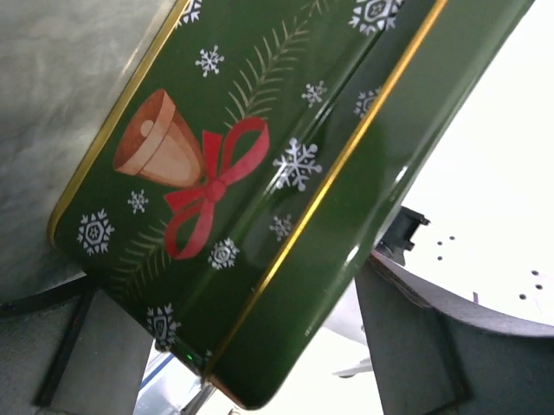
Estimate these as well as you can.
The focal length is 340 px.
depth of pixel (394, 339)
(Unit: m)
0.100 meters or so.
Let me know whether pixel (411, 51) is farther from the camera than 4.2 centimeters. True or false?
true
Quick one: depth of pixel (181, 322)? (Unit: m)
Maybe 0.081 meters.
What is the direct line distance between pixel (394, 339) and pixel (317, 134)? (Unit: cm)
Looks like 6.5 centimeters.
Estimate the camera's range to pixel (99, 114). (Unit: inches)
Depth: 3.2 inches.
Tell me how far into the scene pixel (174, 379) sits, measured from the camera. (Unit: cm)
About 35.5 centimeters from the camera.
